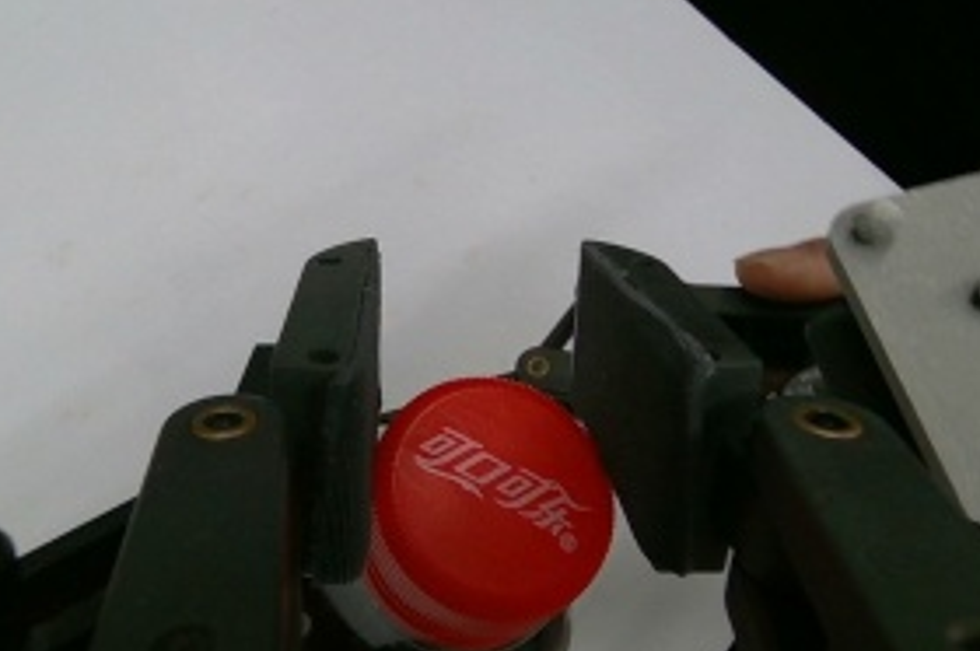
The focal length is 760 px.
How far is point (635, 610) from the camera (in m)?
0.285
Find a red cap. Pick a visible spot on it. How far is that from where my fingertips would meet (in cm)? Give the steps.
Where the fingertips would meet: pixel (492, 351), depth ~ 11.4 cm
Red cap: pixel (491, 533), depth ~ 9.1 cm
Ahead = object depth - fingertip depth = 9.1 - 11.4 = -2.3 cm
Right of the fingertips ~ -0.2 cm
Down from the fingertips ~ 2.0 cm
Total distance = sqrt(ahead**2 + right**2 + down**2) = sqrt((-2.3)**2 + (-0.2)**2 + 2.0**2) = 3.1 cm
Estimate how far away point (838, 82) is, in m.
0.519
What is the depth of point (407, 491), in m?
0.092
